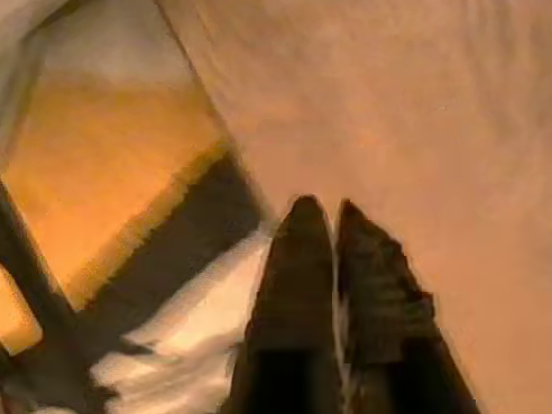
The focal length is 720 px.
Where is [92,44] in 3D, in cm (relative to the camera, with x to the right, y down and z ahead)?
(-15.8, -13.8, 62.7)

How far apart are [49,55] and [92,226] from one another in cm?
16.0

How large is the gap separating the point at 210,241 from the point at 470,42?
0.944 ft

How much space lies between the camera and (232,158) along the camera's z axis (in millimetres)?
654

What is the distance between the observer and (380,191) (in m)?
0.654

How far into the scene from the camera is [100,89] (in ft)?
2.099

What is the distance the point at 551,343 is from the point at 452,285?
11.4cm

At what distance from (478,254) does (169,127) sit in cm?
30.2

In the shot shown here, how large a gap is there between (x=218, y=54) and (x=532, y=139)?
27.6 cm

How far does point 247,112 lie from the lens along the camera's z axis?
25.11 inches

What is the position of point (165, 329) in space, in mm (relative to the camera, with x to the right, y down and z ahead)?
(-113, 124, 723)

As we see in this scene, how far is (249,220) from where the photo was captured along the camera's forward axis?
0.673 metres

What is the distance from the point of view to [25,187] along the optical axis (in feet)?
2.233

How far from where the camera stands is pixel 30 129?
65.9 centimetres

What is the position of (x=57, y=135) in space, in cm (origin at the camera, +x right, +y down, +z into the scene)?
(-19.9, -6.4, 65.8)

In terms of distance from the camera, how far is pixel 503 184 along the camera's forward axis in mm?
641

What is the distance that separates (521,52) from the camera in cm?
60.0

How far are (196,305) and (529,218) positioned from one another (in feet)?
1.054
